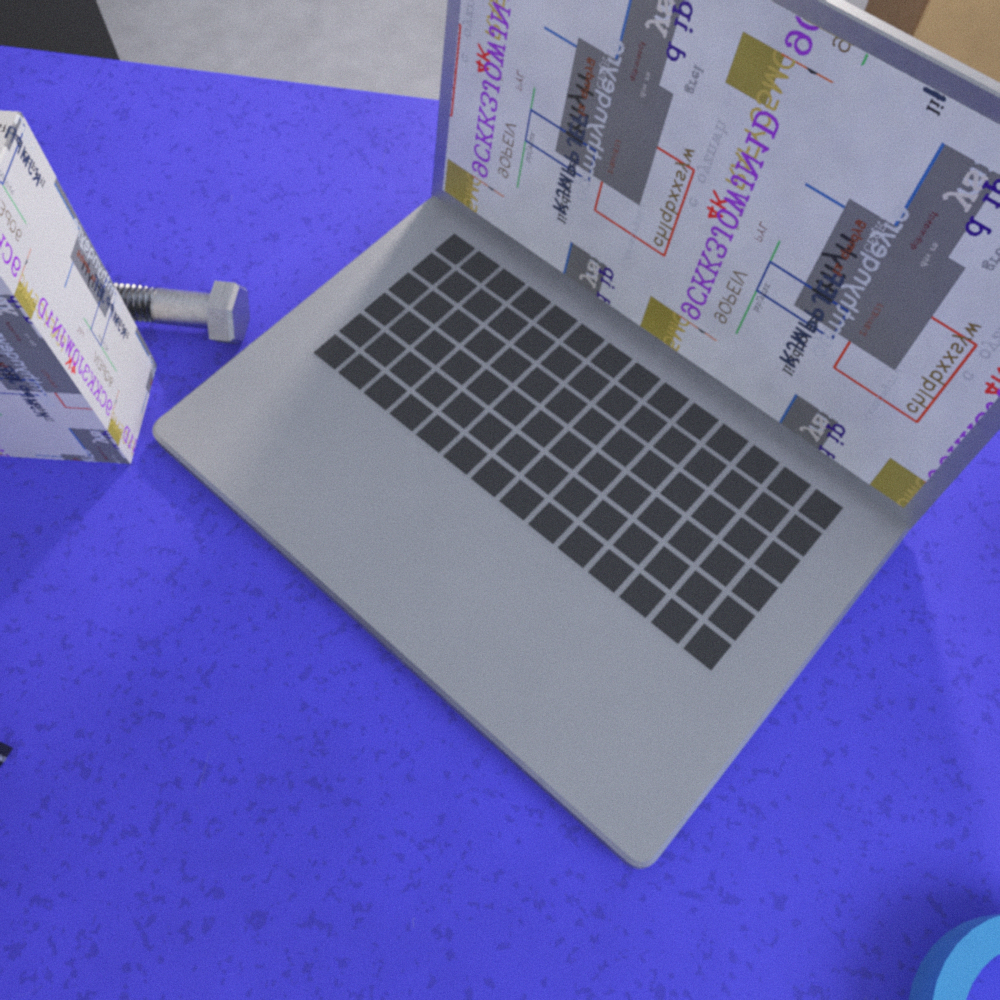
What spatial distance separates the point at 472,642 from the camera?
0.45 metres

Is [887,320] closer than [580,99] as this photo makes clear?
Yes

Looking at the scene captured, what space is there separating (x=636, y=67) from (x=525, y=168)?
95mm

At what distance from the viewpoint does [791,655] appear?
449mm

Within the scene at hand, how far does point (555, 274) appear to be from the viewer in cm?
54.2

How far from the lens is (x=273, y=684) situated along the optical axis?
1.485 ft

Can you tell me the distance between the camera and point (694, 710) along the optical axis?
1.433 ft

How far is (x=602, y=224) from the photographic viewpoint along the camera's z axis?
1.626ft

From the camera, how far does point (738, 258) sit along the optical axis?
1.481 feet

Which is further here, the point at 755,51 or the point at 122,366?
the point at 122,366

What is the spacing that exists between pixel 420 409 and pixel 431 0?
1.64m

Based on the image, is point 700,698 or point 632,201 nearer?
point 700,698

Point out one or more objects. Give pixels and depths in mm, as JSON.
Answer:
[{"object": "laptop", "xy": [634, 378], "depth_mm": 515}]

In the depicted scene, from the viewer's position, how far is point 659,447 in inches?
19.54

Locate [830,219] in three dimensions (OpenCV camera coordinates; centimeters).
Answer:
(13.9, -11.8, 40.8)

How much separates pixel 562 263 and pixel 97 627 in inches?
11.96

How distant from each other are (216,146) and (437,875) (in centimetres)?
45.0

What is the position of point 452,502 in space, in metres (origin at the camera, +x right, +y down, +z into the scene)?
(-0.024, 0.001, 0.482)
